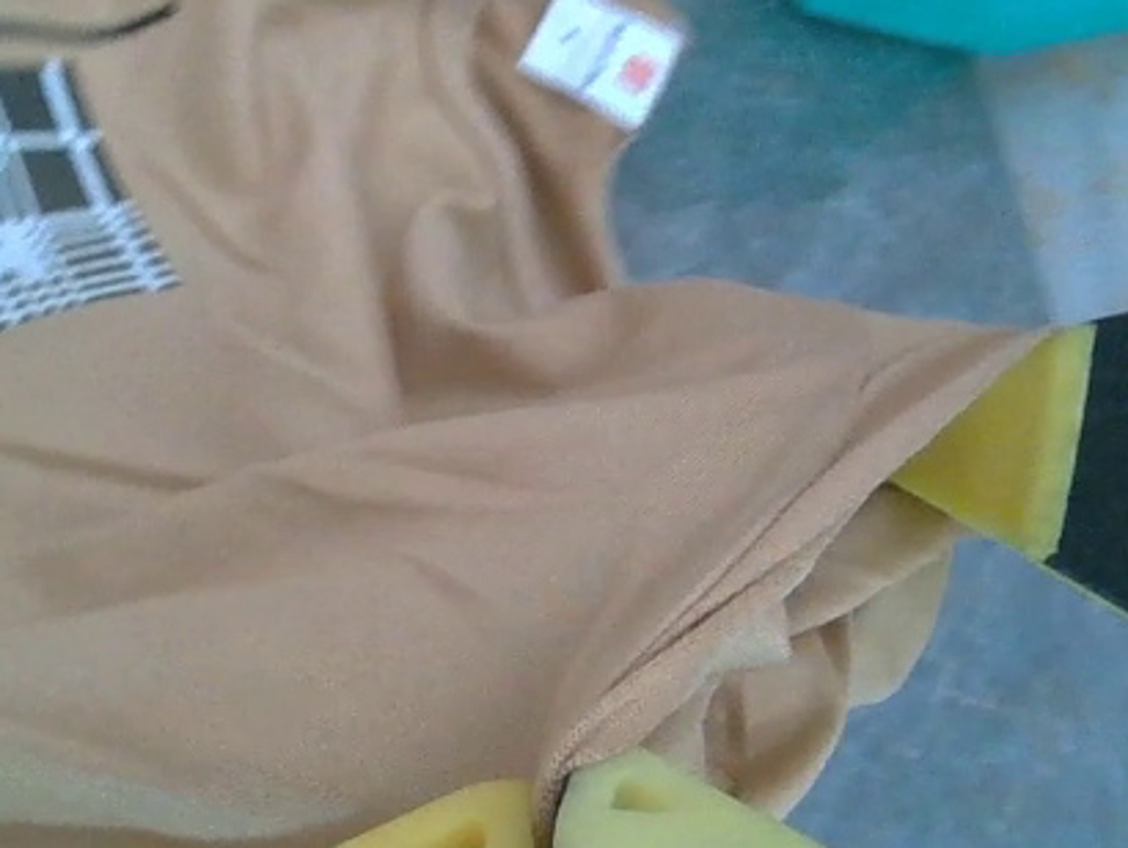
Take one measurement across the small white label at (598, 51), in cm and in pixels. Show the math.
Actual size ≈ 3.9 cm
Endpoints: (539, 22), (665, 85)
Size in pixels = √((665 − 539)² + (85 − 22)²) = 141 px
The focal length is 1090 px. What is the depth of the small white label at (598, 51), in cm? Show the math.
Depth = focal length × actual size ÷ size in pixels = 1090 × 3.9 ÷ 141 = 30.1 cm
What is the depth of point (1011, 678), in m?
0.417
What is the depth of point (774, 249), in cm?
36.6
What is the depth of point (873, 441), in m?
0.135
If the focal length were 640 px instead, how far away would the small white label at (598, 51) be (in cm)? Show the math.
Depth = focal length × actual size ÷ size in pixels = 640 × 3.9 ÷ 141 = 17.7 cm
